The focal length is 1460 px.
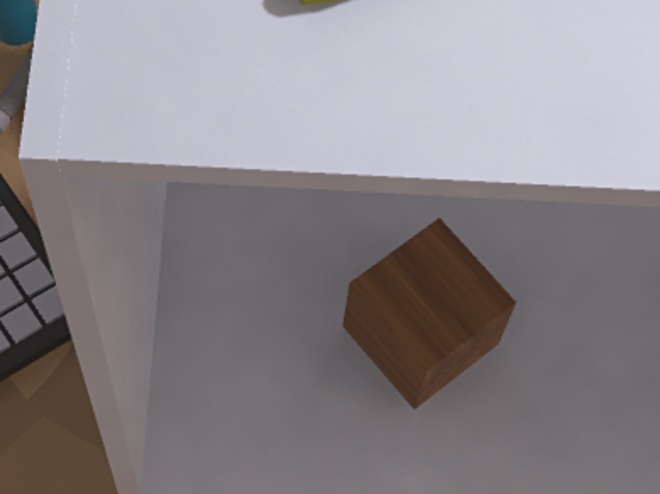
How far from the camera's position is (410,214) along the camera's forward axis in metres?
0.562

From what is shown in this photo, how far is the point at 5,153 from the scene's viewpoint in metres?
0.849

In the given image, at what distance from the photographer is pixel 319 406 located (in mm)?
528

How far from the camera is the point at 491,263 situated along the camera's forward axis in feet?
1.822

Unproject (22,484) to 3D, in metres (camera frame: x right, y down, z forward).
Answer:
(-0.159, 0.123, 0.769)

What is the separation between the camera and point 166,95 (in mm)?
295

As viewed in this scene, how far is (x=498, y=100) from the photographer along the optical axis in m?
0.299

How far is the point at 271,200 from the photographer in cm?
56.2

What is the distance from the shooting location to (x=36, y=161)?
0.288 m

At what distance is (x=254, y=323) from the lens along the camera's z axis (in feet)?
1.772

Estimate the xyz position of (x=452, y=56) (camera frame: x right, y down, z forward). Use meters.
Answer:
(0.025, -0.039, 0.303)
